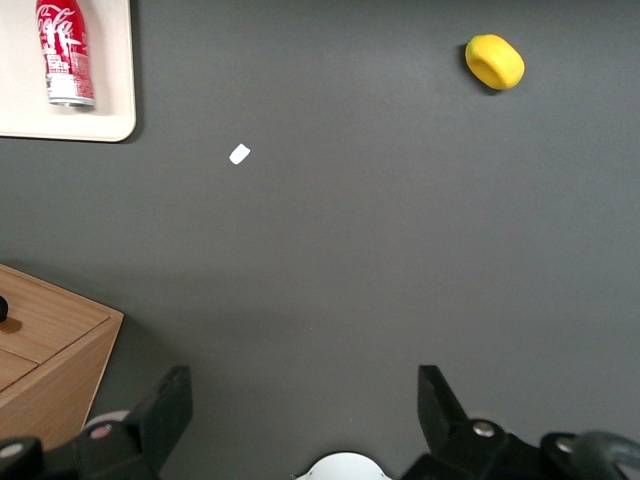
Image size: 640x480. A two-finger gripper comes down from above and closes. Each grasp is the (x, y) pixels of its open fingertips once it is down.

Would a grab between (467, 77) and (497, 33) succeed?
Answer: Yes

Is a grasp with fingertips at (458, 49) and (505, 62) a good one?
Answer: No

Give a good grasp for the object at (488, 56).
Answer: [[467, 84], [512, 40]]

